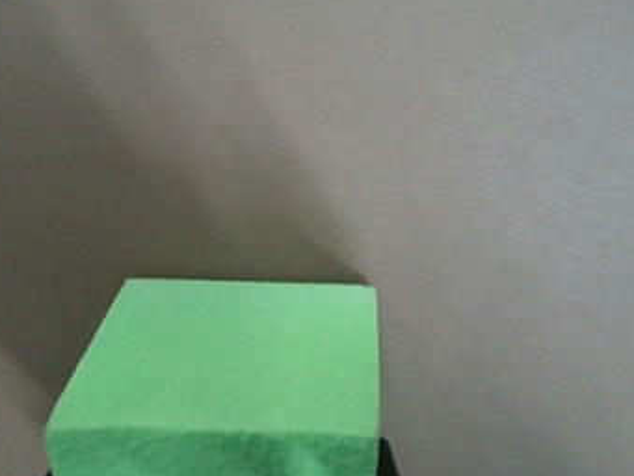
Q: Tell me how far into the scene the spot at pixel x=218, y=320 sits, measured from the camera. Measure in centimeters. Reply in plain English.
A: The distance from the camera to the spot at pixel x=218, y=320 is 15.6 cm.
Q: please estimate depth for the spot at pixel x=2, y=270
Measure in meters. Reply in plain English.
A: The spot at pixel x=2, y=270 has a depth from the camera of 0.170 m.
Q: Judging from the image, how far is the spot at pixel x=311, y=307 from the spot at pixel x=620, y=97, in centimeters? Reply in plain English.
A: The actual distance between the spot at pixel x=311, y=307 and the spot at pixel x=620, y=97 is close to 8.2 cm.
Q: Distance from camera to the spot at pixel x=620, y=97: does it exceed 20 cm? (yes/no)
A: no
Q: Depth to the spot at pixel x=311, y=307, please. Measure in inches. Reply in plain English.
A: The distance between the lens and the spot at pixel x=311, y=307 is 6.4 in.
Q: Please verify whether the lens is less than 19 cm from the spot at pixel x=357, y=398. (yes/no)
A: yes
